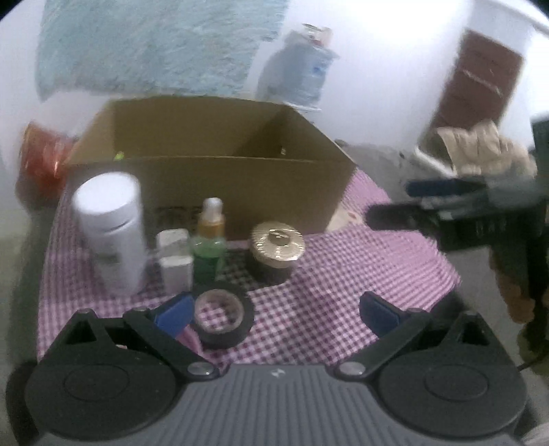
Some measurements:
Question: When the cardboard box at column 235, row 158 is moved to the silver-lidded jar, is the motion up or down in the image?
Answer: down

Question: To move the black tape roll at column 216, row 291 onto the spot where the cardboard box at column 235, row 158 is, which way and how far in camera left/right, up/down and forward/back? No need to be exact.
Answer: right by 2 cm, up by 12 cm, back by 1 cm

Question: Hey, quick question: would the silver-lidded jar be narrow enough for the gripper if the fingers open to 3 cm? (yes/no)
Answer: no

